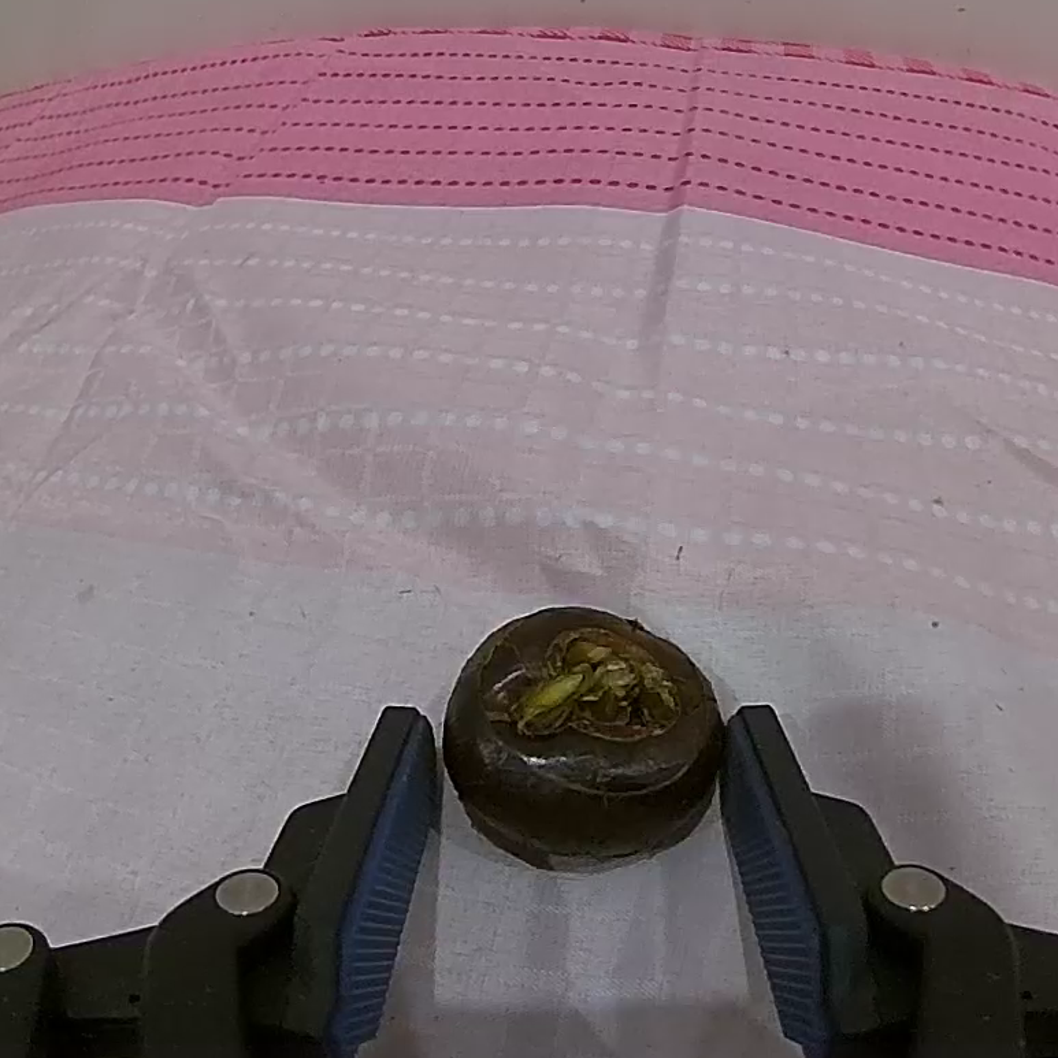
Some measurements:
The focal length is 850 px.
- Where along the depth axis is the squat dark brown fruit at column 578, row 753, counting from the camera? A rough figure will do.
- 10 cm
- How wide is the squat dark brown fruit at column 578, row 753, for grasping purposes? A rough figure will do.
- 4 cm
